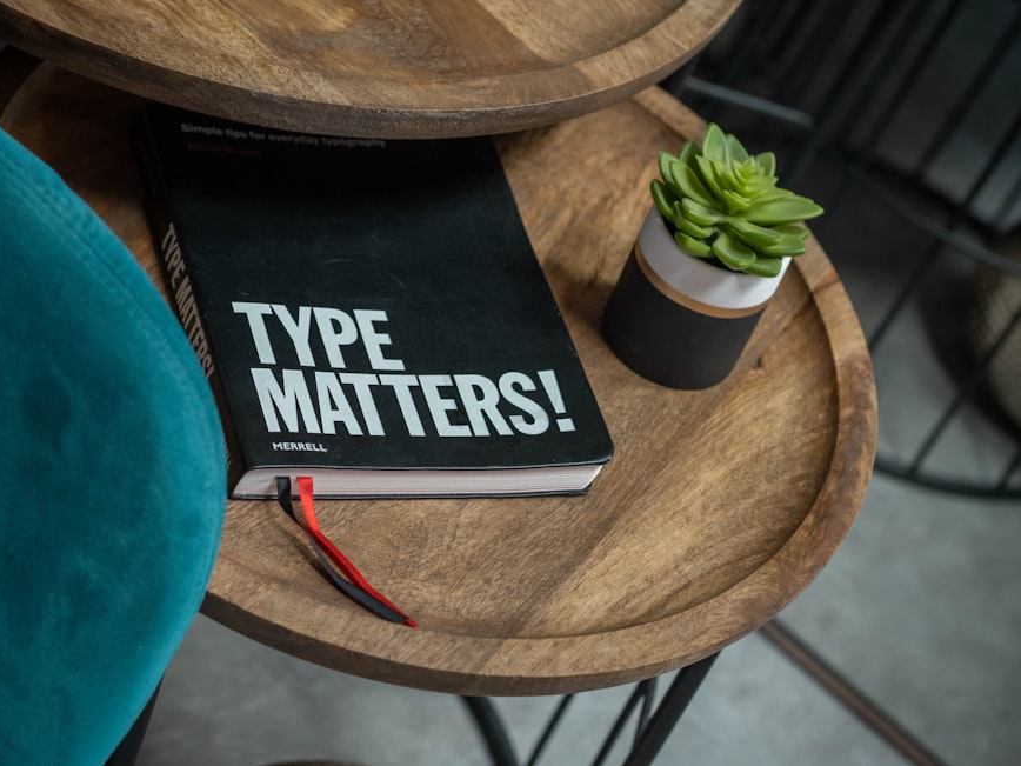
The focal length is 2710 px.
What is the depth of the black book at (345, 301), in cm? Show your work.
Edges: (143, 108), (591, 482)
True size ≈ 24.6 cm
Size in the image = √((591 − 143)² + (482 − 108)²) = 584 px
Depth = focal length × true size / size in the image = 2710 × 24.6 / 584 = 114.2 cm
